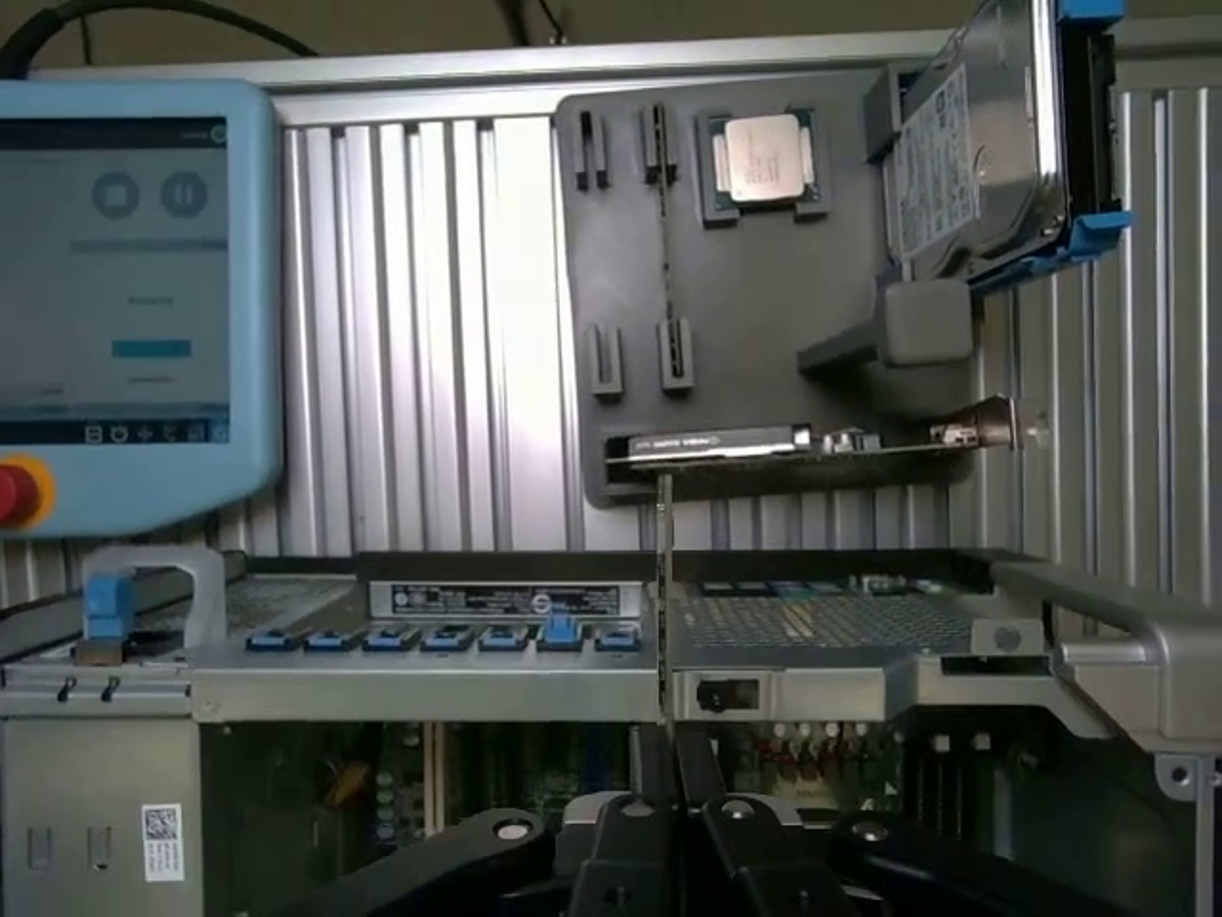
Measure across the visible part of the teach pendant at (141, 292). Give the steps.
Actual span ≈ 22.3 cm
Endpoints: (141, 83), (141, 532)
Apparent span = 532 − 83 = 449 px
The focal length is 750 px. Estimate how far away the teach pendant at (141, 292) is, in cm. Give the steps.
Depth = focal length × actual span / apparent span = 750 × 22.3 / 449 = 37.2 cm
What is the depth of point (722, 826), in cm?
10.1
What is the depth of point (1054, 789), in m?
0.339
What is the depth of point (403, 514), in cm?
40.6
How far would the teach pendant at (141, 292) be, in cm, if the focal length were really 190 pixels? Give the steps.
Depth = focal length × actual span / apparent span = 190 × 22.3 / 449 = 9.4 cm
